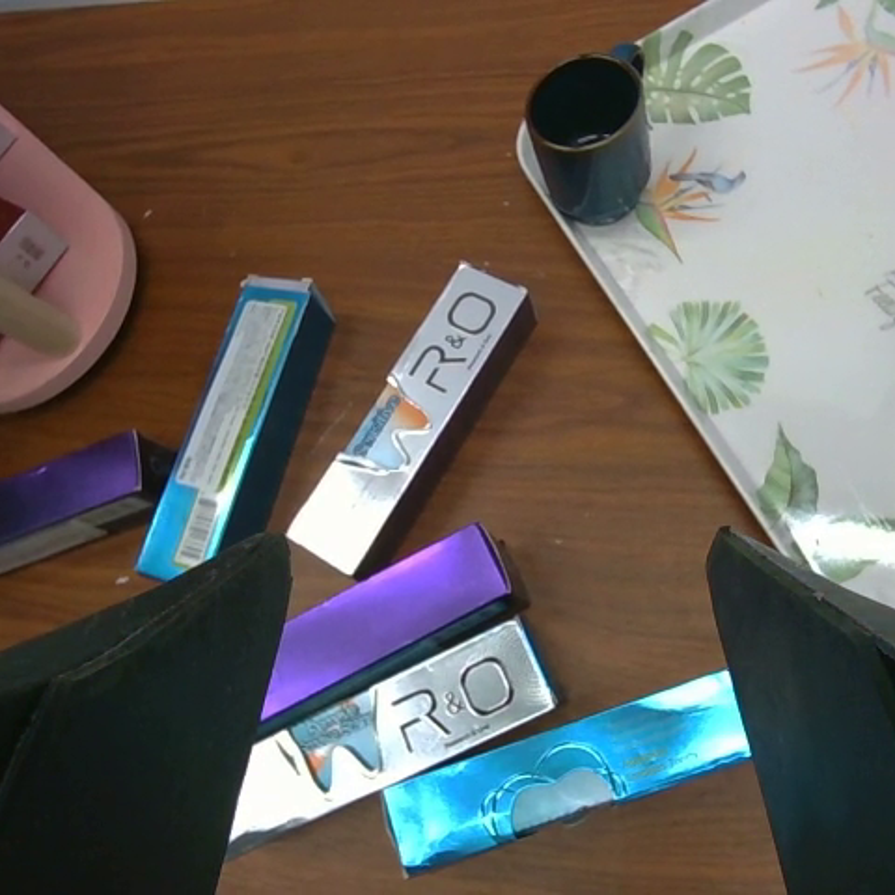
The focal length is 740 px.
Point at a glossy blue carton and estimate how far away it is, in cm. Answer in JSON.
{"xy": [470, 806], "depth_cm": 33.3}
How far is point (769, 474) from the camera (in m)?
0.389
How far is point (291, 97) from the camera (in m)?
0.546
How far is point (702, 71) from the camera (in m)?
0.472
